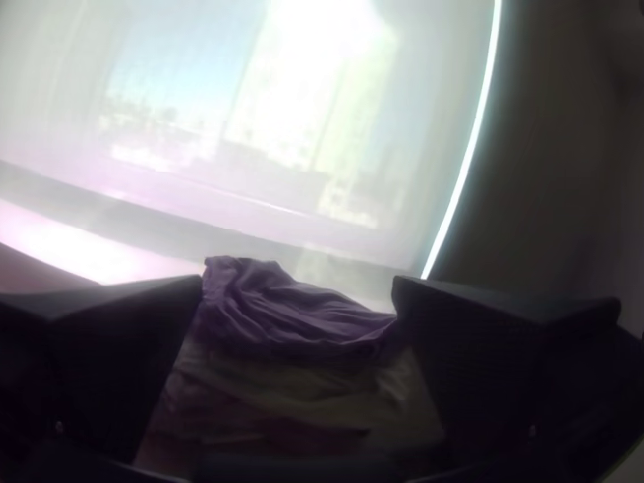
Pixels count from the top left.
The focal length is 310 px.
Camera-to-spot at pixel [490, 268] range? about 66.4 cm
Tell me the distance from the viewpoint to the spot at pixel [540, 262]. about 54.6 cm
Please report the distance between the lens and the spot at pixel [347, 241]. about 70.1 cm
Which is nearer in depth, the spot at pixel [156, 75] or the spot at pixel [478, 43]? the spot at pixel [156, 75]
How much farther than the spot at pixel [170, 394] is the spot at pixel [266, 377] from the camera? about 4.2 cm
